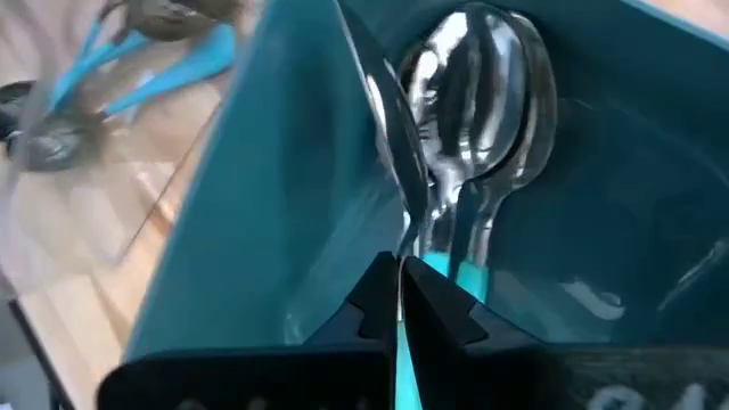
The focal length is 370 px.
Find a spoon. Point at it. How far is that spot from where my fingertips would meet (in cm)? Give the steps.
Where the fingertips would meet: at (407, 267), depth ≈ 10.9 cm
Spoon: at (467, 91), depth ≈ 11.8 cm
Ahead = object depth - fingertip depth = 11.8 - 10.9 = 0.9 cm
Right of the fingertips ≈ 2.0 cm
Down from the fingertips ≈ -5.5 cm
Total distance = √(ahead² + right² + down²) = √(0.9² + 2.0² + (-5.5)²) = 5.9 cm
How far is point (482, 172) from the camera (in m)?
0.123
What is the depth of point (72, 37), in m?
0.249
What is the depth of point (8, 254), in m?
0.336
